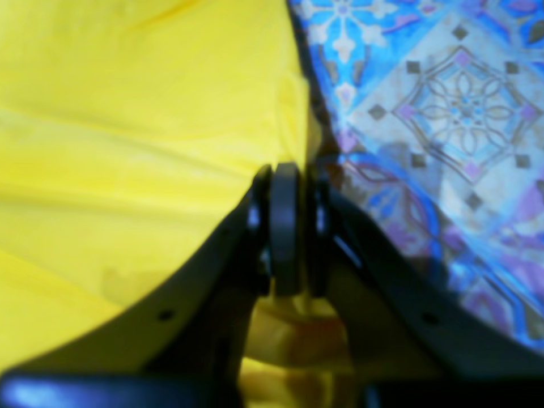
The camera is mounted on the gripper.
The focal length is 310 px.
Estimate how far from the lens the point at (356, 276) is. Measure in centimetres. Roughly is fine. About 7 cm
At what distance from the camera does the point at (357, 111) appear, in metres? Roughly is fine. About 0.16 m
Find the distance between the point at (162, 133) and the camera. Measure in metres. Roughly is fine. About 0.16 m
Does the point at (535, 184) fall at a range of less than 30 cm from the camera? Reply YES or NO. YES
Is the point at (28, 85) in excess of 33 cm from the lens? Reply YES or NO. NO
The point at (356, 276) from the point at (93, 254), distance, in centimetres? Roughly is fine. About 12 cm
